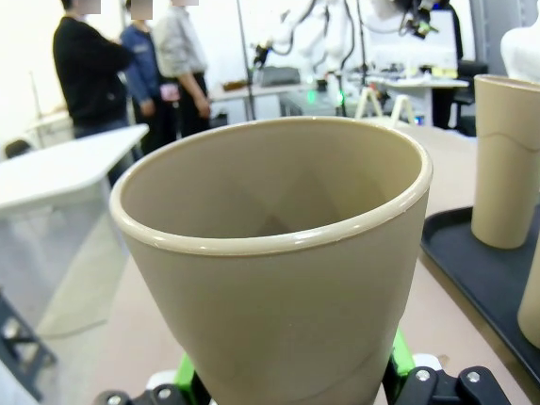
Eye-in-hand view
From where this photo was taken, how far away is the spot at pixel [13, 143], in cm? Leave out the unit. 257.2
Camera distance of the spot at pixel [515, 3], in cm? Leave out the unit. 223.7
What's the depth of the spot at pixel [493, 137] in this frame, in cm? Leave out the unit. 25.1
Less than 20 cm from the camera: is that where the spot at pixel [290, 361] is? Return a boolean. True
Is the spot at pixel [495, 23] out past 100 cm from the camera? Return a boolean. True
